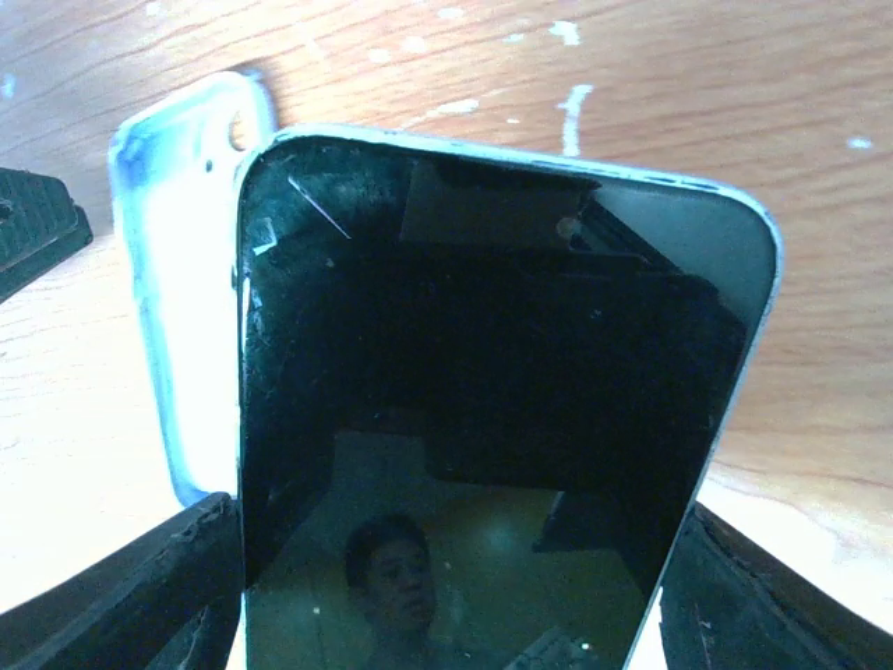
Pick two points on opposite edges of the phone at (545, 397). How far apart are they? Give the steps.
True size ≈ 7.3 cm
Edges: (240, 397), (733, 397)
Size in the image = 733 - 240 = 493 px
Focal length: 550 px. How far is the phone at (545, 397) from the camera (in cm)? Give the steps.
Depth = focal length * true size / size in the image = 550 * 7.3 / 493 = 8.1 cm
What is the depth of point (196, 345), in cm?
21.1
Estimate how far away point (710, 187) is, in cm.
7.1
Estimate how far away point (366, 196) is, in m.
0.072
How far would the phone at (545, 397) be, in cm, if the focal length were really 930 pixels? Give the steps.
Depth = focal length * true size / size in the image = 930 * 7.3 / 493 = 13.8 cm
